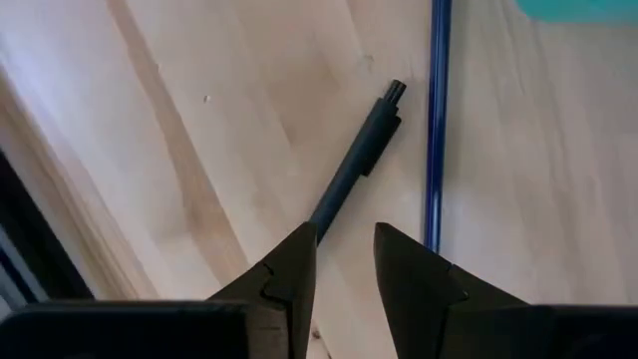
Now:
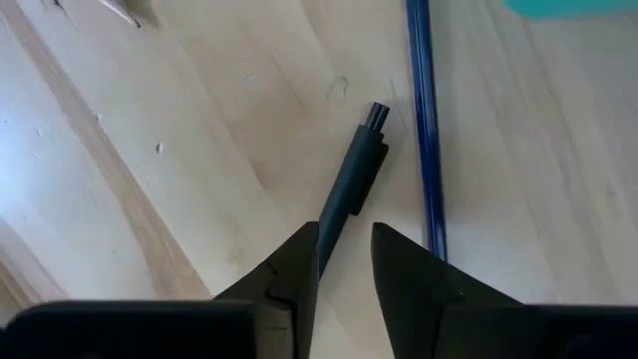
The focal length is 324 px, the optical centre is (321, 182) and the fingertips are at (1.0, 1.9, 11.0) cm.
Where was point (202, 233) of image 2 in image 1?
[233, 177]
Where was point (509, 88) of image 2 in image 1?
[513, 81]
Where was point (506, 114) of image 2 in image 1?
[507, 103]
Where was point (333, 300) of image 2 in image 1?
[337, 253]
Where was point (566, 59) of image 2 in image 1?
[567, 60]
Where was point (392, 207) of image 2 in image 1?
[398, 171]
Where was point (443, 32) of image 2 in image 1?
[460, 26]
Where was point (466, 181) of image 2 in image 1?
[464, 159]
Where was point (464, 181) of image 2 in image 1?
[462, 159]
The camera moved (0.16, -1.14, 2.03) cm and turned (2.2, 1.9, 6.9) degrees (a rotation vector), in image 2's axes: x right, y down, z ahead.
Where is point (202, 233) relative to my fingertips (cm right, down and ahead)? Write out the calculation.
Same point in image 1: (233, 177)
Lens distortion: small
Corrected for the turn = (233, 177) rotated by (-2.2, -1.9, -6.9) degrees = (222, 201)
Disparity in y = 201 − 233 = -32 px
Pixels from centre = 201 − 182 = 19 px
Depth = (focal length × move down − pixels from centre × move ahead) / disparity = (324 × (-1.14) − 19 × 2.03) / (-32) = (-369.36 − 38.57) / (-32) = -407.93 / (-32) = 12.7 cm
Right of the camera = (x − centre x) × depth / focal length = (202 − 321) × 12.7 / 324 = -4.7 cm
Down from the camera = (y − centre y) × depth / focal length = (233 − 182) × 12.7 / 324 = 2.0 cm
Offset = (right, down, depth) − fingertips = (-4.7, 2.0, 12.7) − (1.0, 1.9, 11.0) = (-5.7, 0.1, 1.7) cm
Between the fingers? no
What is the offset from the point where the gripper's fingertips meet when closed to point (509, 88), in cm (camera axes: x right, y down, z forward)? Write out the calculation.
Same point in image 1: (513, 81)
Lens distortion: small
Corrected for the turn = (513, 81) rotated by (-2.2, -1.9, -6.9) degrees = (484, 75)
Disparity in x = 484 − 509 = -25 px
Pixels from centre = 484 − 321 = 163 px
Depth = (focal length × move right − pixels from centre × move ahead) / disparity = (324 × 0.16 − 163 × 2.03) / (-25) = (51.84 − 330.89) / (-25) = -279.05 / (-25) = 11.2 cm
Right of the camera = (x − centre x) × depth / focal length = (509 − 321) × 11.2 / 324 = 6.5 cm
Down from the camera = (y − centre y) × depth / focal length = (88 − 182) × 11.2 / 324 = -3.2 cm
Offset = (right, down, depth) − fingertips = (6.5, -3.2, 11.2) − (1.0, 1.9, 11.0) = (5.5, -5.1, 0.2) cm
Between the fingers? no
